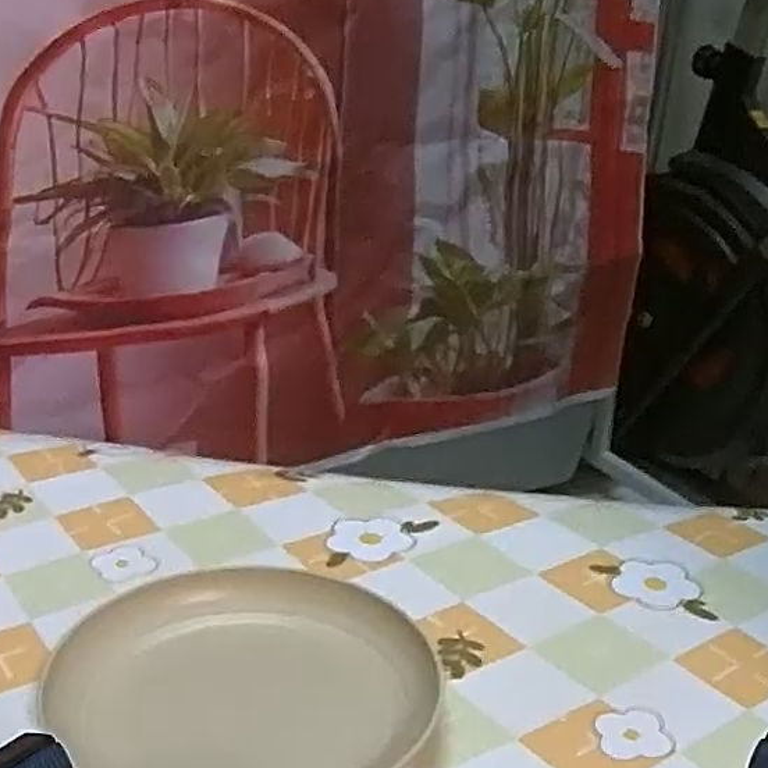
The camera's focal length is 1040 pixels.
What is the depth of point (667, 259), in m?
1.54
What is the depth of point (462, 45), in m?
1.20
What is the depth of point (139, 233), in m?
1.08
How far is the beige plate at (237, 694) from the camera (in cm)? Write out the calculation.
Actual size: about 19.6 cm
Edge pixels: (39, 697), (438, 697)
Size in the image = 438 - 39 = 399 px
Depth = focal length * actual size / size in the image = 1040 * 19.6 / 399 = 51.1 cm
